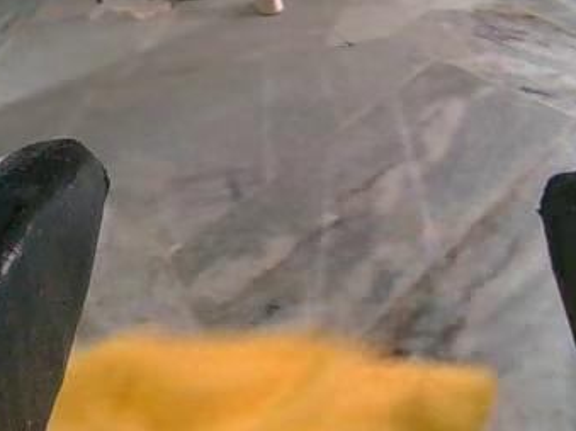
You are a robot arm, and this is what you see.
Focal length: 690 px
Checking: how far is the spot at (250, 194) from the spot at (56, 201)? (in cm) 108.1 centimeters
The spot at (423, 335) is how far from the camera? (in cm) 97.6 centimeters
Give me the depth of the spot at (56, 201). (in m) 0.080 meters
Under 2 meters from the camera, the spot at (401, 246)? yes
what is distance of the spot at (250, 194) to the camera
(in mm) 1161 millimeters
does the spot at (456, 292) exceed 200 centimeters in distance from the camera no
